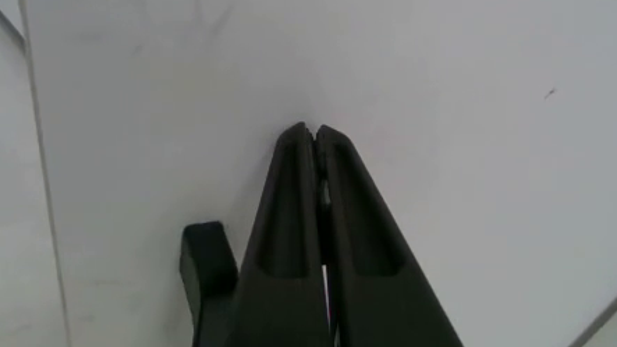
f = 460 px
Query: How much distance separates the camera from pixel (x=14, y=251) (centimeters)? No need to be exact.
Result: Roughly 88 cm
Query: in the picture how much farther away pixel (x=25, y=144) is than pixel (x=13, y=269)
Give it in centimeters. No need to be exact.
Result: Roughly 26 cm
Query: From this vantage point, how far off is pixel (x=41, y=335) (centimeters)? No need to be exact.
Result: Roughly 76 cm
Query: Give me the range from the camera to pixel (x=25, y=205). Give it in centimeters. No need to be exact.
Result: Roughly 97 cm
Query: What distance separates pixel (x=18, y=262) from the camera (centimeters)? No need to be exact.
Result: Roughly 86 cm
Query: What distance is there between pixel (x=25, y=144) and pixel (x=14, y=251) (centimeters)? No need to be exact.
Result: Roughly 35 cm
